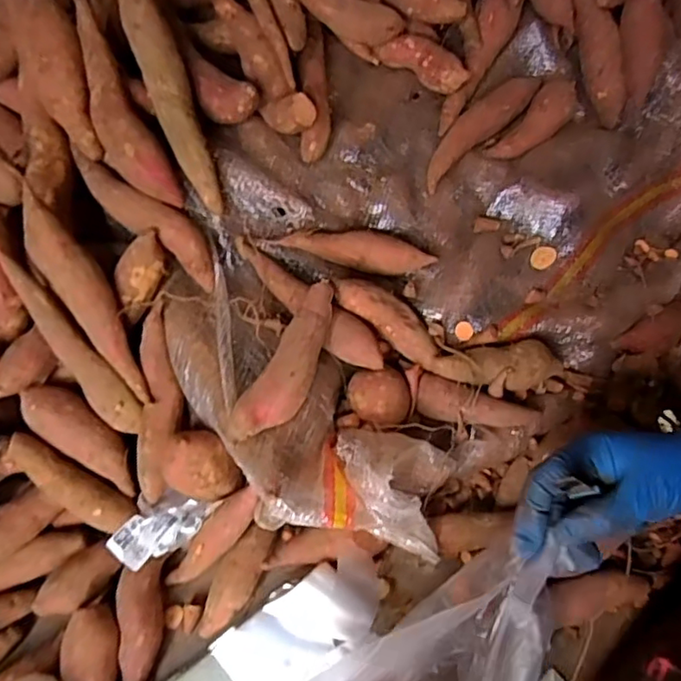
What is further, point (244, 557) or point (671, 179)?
point (671, 179)

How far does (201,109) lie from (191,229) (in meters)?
0.10

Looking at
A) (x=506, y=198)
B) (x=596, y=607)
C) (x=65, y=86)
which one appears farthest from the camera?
(x=506, y=198)

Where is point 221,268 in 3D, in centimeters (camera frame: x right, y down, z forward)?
(-8.9, -5.5, 47.9)

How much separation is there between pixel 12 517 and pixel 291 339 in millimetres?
246

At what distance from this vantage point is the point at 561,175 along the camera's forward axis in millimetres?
537

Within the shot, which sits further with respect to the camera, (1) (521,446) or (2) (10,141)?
(2) (10,141)

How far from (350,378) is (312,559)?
14.2 cm

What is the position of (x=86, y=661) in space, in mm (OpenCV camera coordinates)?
(-172, 223, 434)

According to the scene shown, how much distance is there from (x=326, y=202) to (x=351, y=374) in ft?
0.49

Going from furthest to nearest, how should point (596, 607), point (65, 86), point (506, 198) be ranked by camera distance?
1. point (506, 198)
2. point (65, 86)
3. point (596, 607)

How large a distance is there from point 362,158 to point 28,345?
0.30m

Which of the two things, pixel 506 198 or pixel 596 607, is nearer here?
pixel 596 607

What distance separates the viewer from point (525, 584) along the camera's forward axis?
33.7 centimetres

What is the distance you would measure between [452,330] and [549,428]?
0.12m

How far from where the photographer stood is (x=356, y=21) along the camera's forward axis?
525 mm

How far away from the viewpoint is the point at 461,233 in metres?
0.53

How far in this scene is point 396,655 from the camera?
0.36 m

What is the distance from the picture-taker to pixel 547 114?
53.2 centimetres

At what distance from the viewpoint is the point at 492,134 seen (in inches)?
21.48

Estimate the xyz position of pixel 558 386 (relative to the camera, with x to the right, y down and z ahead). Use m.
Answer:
(0.185, 0.039, 0.483)

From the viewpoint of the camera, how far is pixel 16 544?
47.3cm

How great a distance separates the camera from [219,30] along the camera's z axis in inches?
21.04
